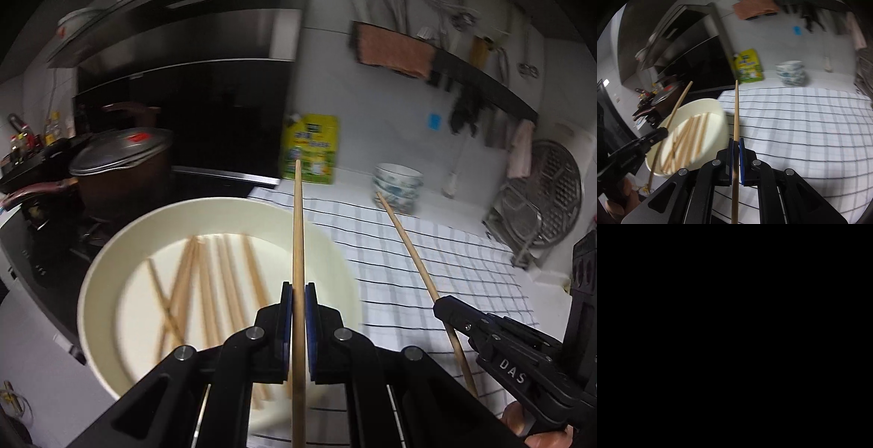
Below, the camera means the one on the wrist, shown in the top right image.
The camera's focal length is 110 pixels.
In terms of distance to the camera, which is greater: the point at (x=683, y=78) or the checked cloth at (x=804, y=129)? Probably the point at (x=683, y=78).
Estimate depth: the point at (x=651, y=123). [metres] It's 0.651 m away.
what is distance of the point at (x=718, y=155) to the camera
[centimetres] Roughly 9.2 cm.
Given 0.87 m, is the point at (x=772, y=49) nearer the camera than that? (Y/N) Y
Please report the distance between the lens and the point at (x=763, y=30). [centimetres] 35.8 cm, roughly.
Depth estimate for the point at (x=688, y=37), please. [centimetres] Close to 43.6 cm.
